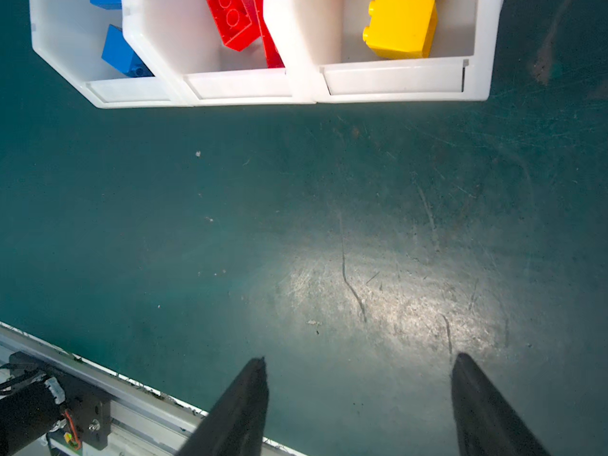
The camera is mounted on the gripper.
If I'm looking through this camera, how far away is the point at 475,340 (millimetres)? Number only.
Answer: 235
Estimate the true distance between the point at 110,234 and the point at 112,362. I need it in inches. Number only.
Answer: 6
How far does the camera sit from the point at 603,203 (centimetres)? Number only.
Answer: 18
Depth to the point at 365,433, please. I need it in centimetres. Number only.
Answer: 30
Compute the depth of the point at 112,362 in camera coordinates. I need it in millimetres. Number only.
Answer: 450
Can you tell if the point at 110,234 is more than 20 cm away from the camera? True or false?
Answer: True
